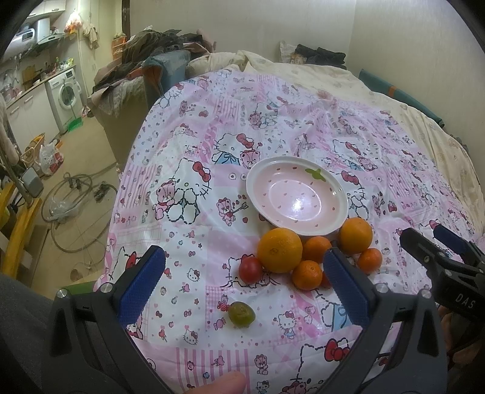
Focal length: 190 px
By true physical size, the smaller of the large orange at [279, 250] and the tomato at [250, 270] is the tomato.
In this photo, the way the large orange at [279, 250] must go, left or right, to reach the printed cover at [197, 136] is left.
The move from the large orange at [279, 250] to the tomato at [250, 270] in camera left/right, up/down and forward/back is 3.7cm left, 2.6cm down and 0.1cm back.
